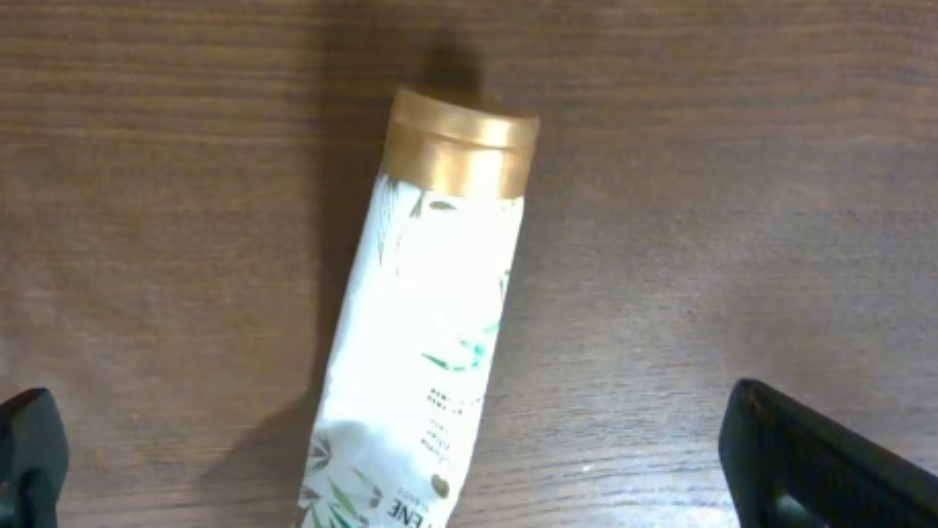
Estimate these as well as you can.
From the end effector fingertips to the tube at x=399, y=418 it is 146 mm.
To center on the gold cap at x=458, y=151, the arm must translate right.
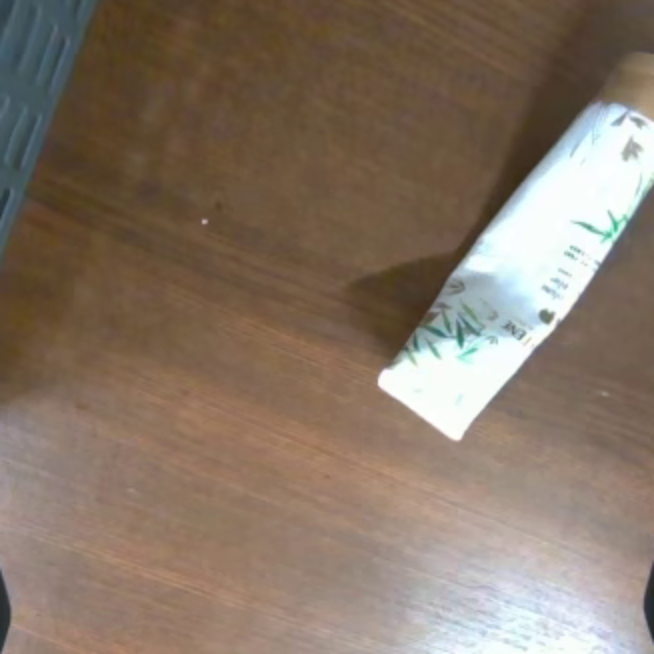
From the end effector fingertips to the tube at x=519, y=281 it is 269 mm.
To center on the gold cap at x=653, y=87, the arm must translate right.
